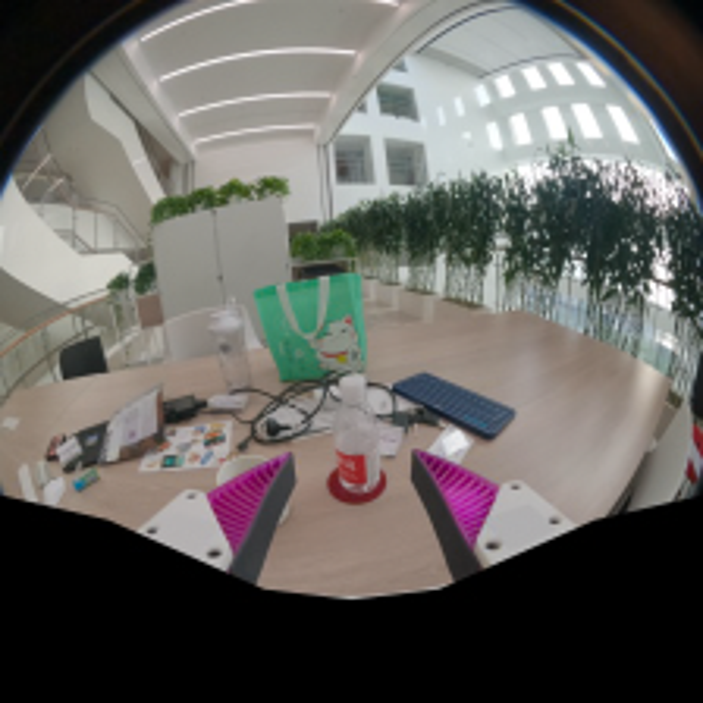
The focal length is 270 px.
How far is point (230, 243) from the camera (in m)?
2.495
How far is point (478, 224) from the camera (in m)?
2.362
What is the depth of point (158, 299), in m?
2.440
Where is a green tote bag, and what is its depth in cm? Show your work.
Pixel: (312, 327)
Edge pixels: (268, 337), (361, 320)
Span in pixels = √((361 - 268)² + (337 - 320)²) = 95 px
Actual span ≈ 23.6 cm
Depth = focal length × actual span / span in pixels = 270 × 23.6 / 95 = 67.1 cm
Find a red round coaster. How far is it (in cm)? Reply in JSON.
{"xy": [334, 481], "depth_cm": 38.1}
